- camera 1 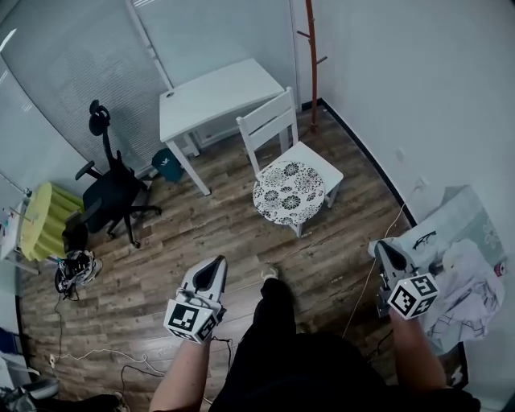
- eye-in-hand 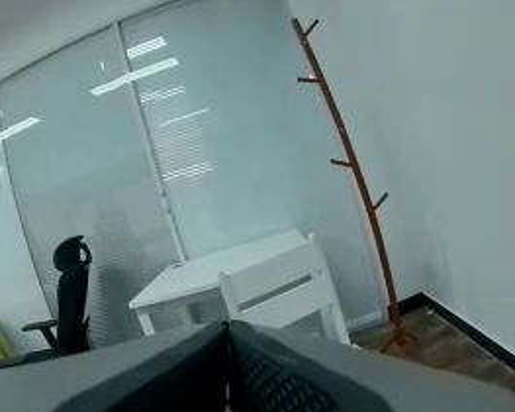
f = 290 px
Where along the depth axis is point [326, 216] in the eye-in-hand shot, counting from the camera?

Around 1.68 meters

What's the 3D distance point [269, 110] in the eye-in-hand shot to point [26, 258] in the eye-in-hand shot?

Around 1.84 meters

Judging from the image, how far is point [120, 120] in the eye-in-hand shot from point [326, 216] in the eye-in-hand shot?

Around 1.32 meters

